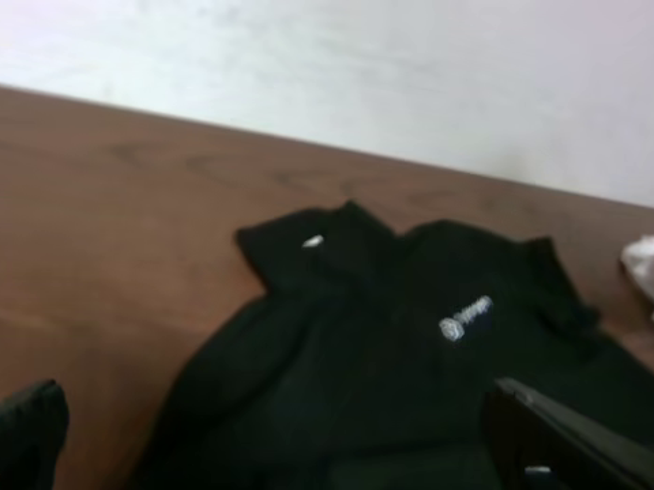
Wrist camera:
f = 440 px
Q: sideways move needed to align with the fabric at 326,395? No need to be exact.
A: Right 4cm.
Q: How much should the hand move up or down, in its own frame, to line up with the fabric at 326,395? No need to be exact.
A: Down 19cm.
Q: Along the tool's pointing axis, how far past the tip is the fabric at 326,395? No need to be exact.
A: ~20cm.
